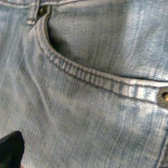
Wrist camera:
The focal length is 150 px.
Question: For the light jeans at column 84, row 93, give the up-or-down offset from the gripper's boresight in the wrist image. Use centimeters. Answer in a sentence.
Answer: In the end effector's frame, the light jeans at column 84, row 93's up/down displacement from the approach line is 2.3 centimeters up.

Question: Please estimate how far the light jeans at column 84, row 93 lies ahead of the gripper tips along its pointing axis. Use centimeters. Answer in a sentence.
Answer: The forward distance from the fingertips along the approach axis to the light jeans at column 84, row 93 is 1.7 centimeters.

